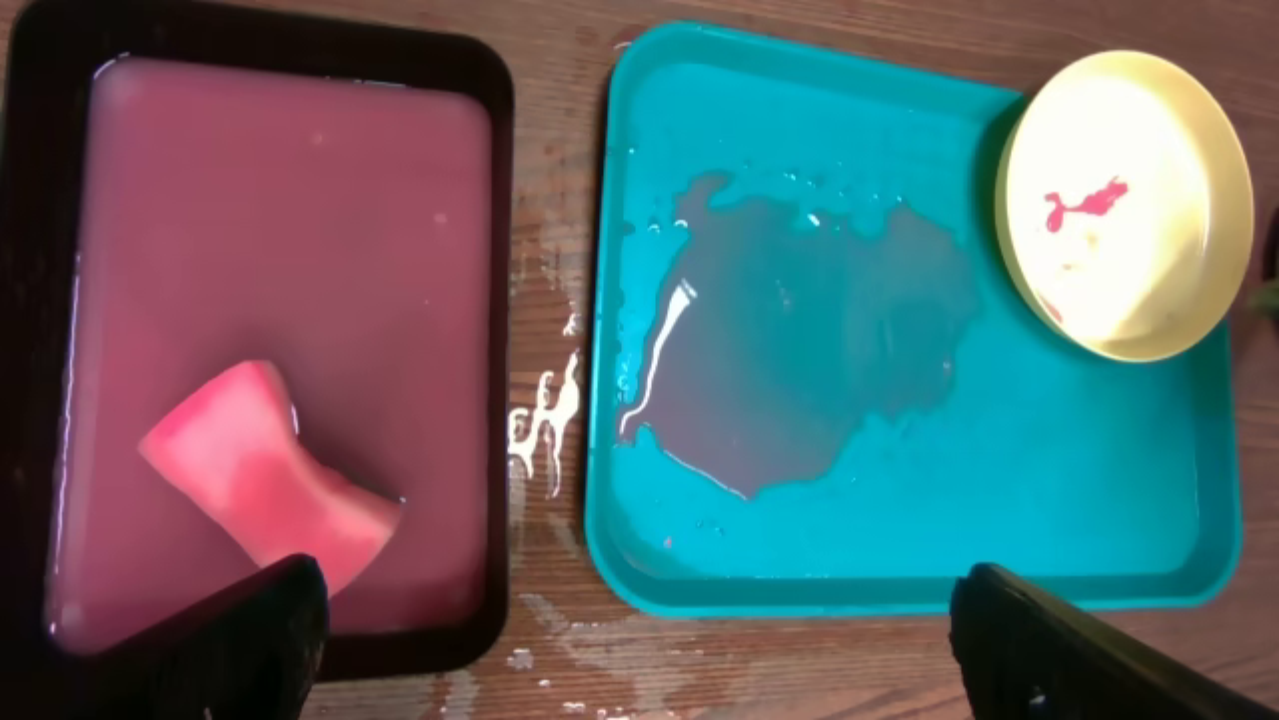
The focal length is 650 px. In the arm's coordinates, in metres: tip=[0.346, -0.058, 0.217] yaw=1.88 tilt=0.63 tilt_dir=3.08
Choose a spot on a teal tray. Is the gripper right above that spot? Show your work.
Teal tray: at (1020, 453)
Going straight down, the gripper lands at: (518, 489)
Gap right in the picture ≈ 0.291 m
Gap up in the picture ≈ 0.019 m
Picture right, in the arm's axes = (cos(yaw), sin(yaw)) = (cos(1.88), sin(1.88)) = (-0.304, 0.953)
Picture up, in the arm's axes = (-sin(yaw), cos(yaw)) = (-0.953, -0.304)
Move = gap right × picture right + gap up × picture up = 0.291 × (-0.304, 0.953) + 0.019 × (-0.953, -0.304) = (-0.107, 0.272) m
Goal = tip + move = (0.346, -0.058) + (-0.107, 0.272) = (0.239, 0.214) m
Distance to move = √((-0.107)² + 0.272²) = 0.292 m
Lined up (within 0.02 m)? 0.292 ≥ 0.02, so no
